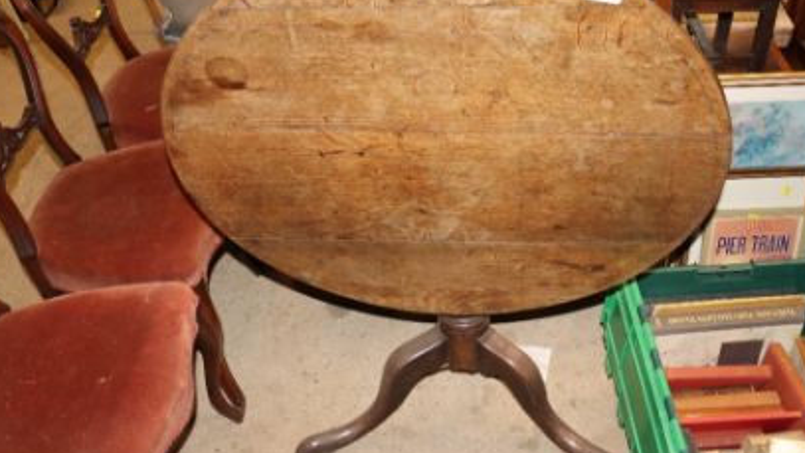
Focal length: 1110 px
Query: Kindly provide the distance between the oval wooden table top near 444,123 and the green plastic crate near 645,362.
[A] 63 cm [B] 94 cm [C] 141 cm
Result: A
Query: between the green plastic crate near 645,362 and the oval wooden table top which is further from camera
[A] the oval wooden table top [B] the green plastic crate
Result: B
Query: Looking at this photo, what's the depth of the framed print leaning on wall near 760,216?
[A] 105 cm [B] 211 cm
Result: B
